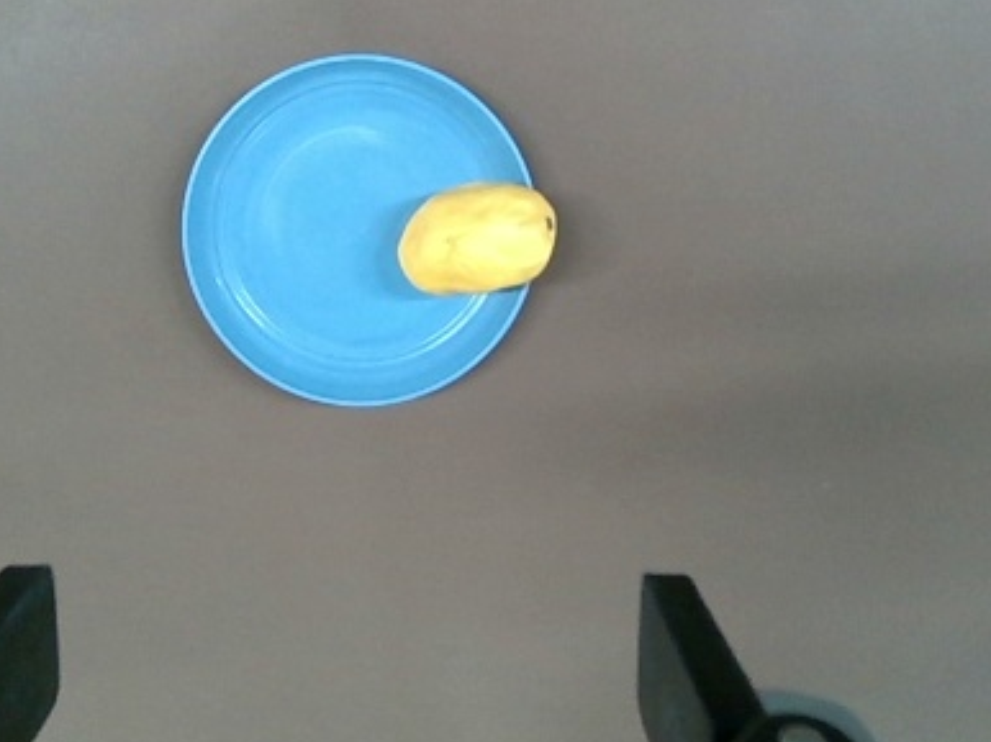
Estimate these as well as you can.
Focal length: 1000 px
To place the yellow-tan potato at the blue plate at [314, 252], the robot would have to move it horizontally to the left in the image.
The vertical direction in the image that takes the gripper away from the yellow-tan potato is down.
